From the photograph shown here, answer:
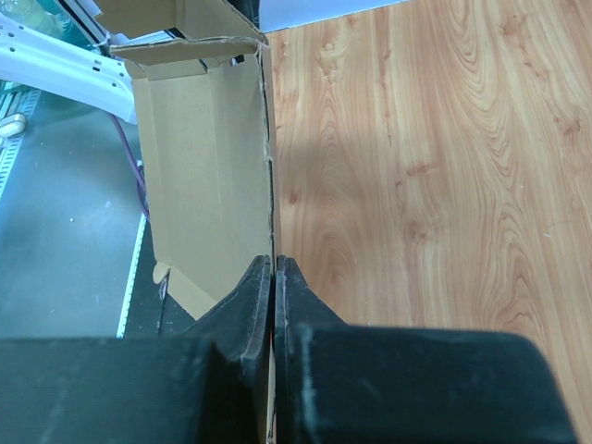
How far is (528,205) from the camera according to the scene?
0.471 metres

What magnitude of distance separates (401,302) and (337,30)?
464mm

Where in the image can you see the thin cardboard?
(203, 166)

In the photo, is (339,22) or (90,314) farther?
(339,22)

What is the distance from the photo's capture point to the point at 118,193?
643 millimetres

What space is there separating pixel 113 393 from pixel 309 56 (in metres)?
0.695

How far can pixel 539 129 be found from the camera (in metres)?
0.505

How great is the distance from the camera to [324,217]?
53.3cm

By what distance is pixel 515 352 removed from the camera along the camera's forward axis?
34 mm

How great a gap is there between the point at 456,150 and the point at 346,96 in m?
0.183

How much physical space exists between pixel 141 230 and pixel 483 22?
1.959ft

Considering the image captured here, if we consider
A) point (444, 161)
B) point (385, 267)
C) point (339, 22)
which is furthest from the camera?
point (339, 22)

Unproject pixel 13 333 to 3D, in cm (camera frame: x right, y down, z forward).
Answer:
(-43.7, 17.2, 58.3)

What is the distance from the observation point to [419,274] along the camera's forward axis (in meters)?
0.471

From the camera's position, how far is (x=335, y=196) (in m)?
0.542

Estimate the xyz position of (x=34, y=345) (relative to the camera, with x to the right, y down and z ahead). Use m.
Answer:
(-0.023, 0.011, 0.033)

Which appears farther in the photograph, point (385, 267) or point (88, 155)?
point (88, 155)

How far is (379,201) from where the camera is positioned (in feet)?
1.712
